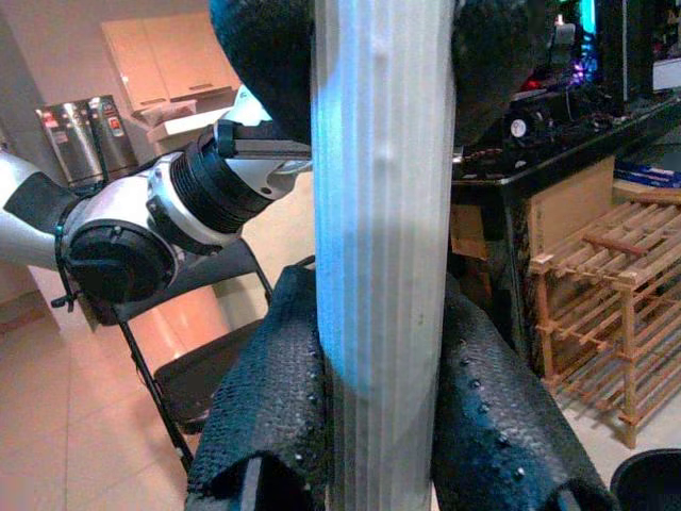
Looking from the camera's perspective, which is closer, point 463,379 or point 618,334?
point 463,379

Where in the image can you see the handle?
(378, 257)

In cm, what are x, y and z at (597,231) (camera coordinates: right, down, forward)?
(63.0, -5.1, 104.3)

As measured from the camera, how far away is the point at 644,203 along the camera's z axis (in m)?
1.096

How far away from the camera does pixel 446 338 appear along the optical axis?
0.236 feet

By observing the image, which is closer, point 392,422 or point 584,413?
point 392,422

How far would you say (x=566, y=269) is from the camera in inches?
38.53

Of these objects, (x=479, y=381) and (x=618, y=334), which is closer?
(x=479, y=381)

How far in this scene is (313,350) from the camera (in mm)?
74

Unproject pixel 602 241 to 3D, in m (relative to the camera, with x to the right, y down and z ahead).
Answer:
(0.613, -0.027, 0.994)

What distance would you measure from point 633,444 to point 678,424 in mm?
123

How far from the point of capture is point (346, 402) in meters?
0.069

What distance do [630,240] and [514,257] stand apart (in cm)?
27.5

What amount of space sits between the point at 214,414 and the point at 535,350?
1.138 metres

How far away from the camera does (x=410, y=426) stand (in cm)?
6.9

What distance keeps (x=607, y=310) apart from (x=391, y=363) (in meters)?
1.168

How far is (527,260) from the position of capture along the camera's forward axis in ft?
3.354

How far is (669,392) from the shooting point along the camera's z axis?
1.014m
